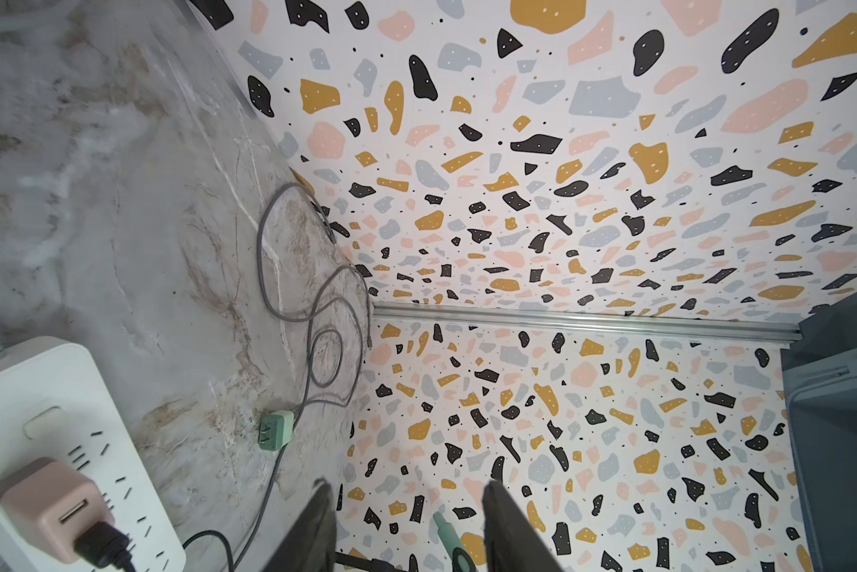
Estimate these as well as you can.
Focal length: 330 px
### how far sideways is the green charger @ (276, 429) from the tool tip
Tell me briefly.
Roughly 174 millimeters to the left for the green charger @ (276, 429).

### Going by the picture from the wrist, should the gripper shift up or shift down to point at the pink USB charger @ (53, 506)? Tell me briefly.
Looks like down.

### Which way is the pink USB charger @ (53, 506) from the gripper, left or right? Tell me briefly.
Left, that's it.

### In the direction the gripper is pointing, how far off is the pink USB charger @ (53, 506)? Tell me briefly.
Approx. 50 millimeters.

### If the hand keeps moving straight where it points, how far until the fingertips are level with the green charger @ (276, 429)? Tell me briefly.
265 millimeters ahead.

